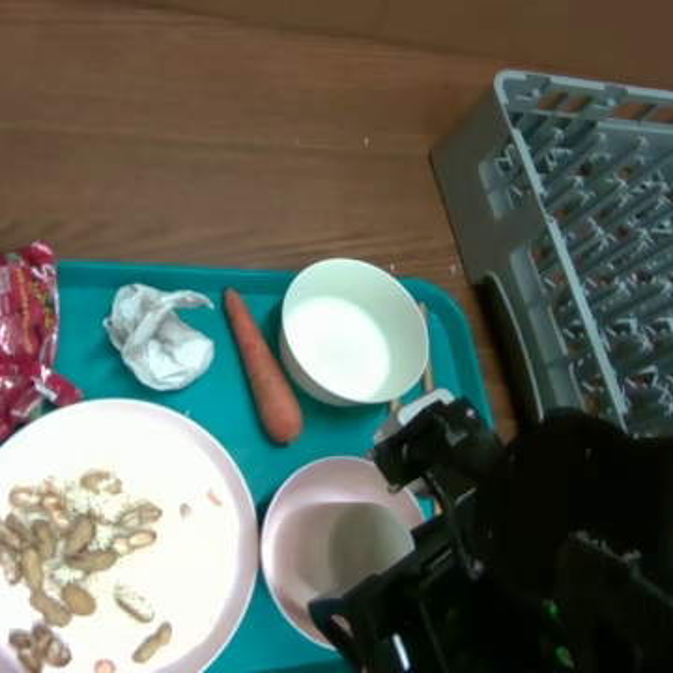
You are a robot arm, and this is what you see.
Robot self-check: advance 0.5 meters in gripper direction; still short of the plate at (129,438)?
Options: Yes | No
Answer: No
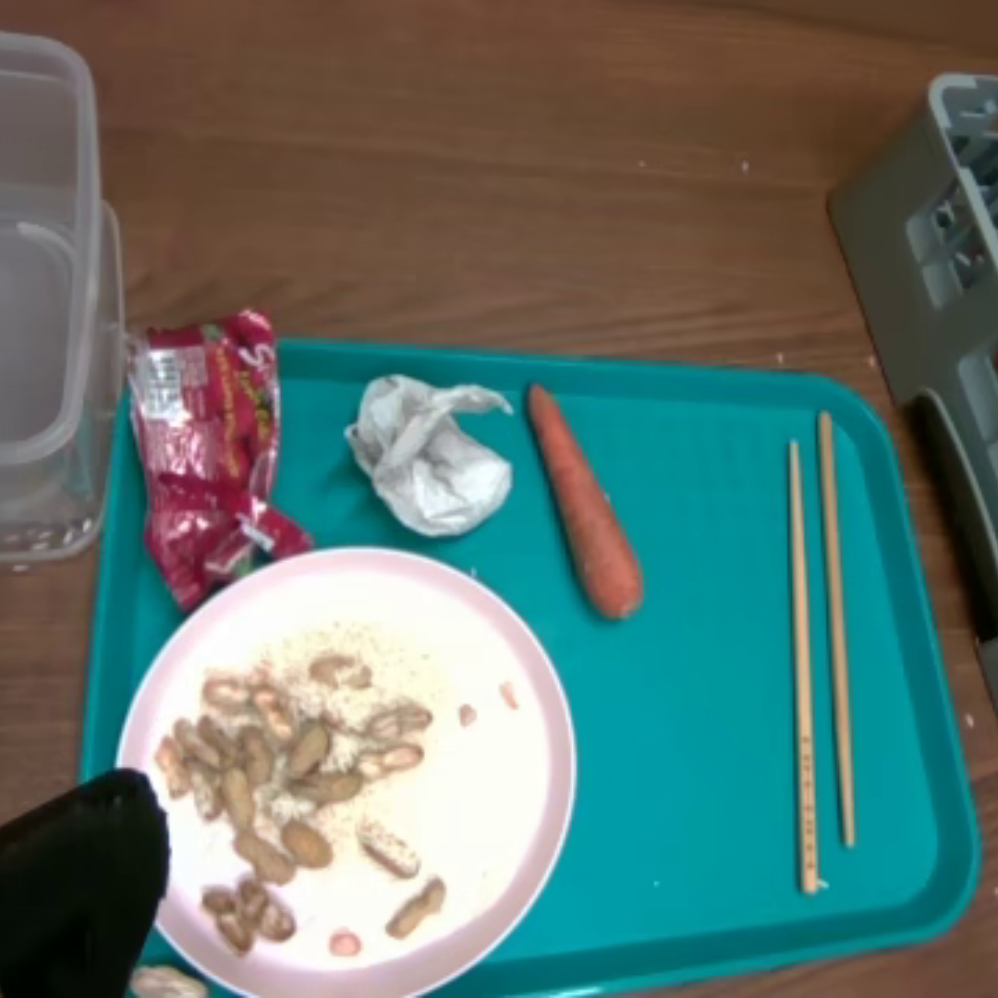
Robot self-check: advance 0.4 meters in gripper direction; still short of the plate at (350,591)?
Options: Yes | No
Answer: No
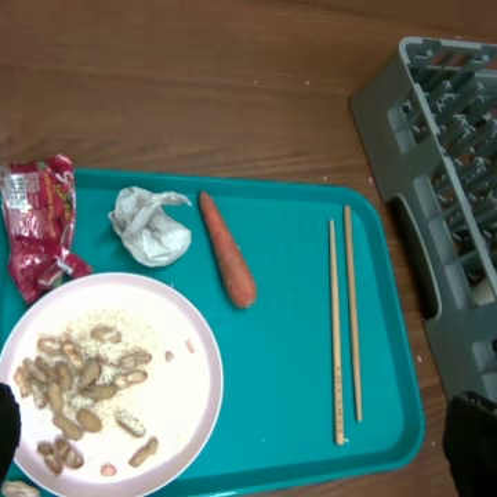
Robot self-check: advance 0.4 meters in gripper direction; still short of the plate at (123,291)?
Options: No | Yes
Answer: No
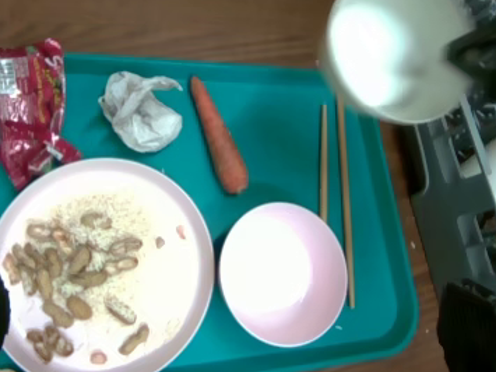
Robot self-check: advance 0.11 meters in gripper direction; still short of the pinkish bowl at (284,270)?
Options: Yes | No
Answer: Yes
